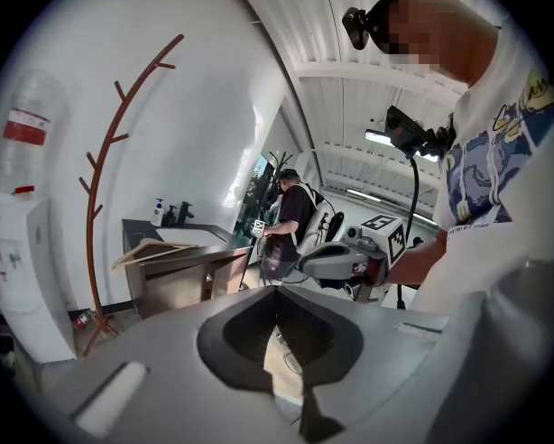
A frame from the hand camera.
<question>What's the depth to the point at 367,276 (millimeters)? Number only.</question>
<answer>193</answer>
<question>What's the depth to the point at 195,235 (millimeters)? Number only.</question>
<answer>875</answer>
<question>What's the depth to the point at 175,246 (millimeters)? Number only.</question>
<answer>585</answer>
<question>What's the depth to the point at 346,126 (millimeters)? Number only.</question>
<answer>1920</answer>
